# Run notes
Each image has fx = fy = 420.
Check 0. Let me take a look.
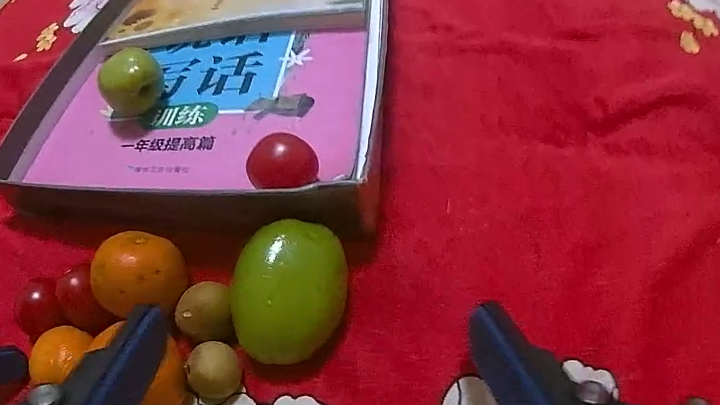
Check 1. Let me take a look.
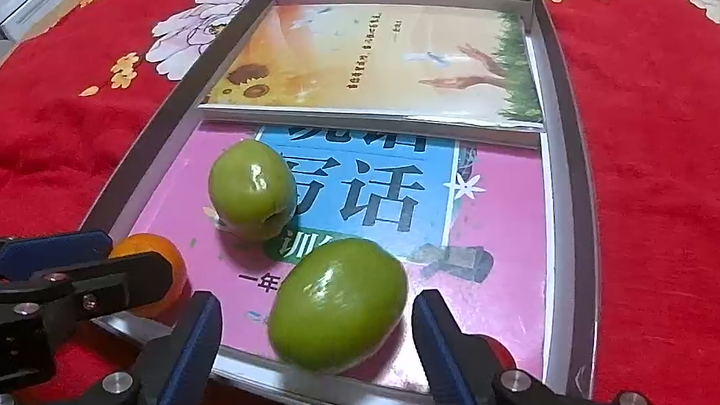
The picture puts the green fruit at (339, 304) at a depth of 135 mm.
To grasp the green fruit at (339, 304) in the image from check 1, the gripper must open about 41 mm.
